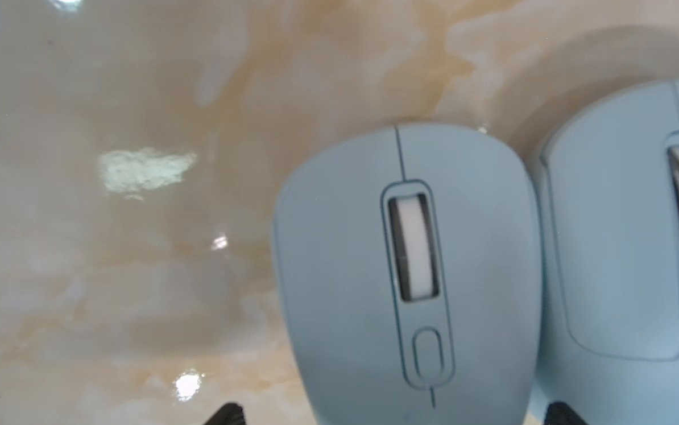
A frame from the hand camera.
Is the table near column 92, row 231 nearer than 4.8 cm to the camera or not?
No

Is pixel column 365, row 214 nearer than 20 cm to the camera or not?
Yes

Is pixel column 513, row 424 nearer than 3.6 cm to the camera or not?
No

Is pixel column 108, row 56 nearer than 4 cm to the camera or not?
No

Is pixel column 219, row 190 nearer than 20 cm to the camera or not?
Yes

Is pixel column 269, row 354 nearer than 6 cm to the camera or not?
No

Looking at this photo, what's the depth of pixel column 304, row 347?
8.1 cm

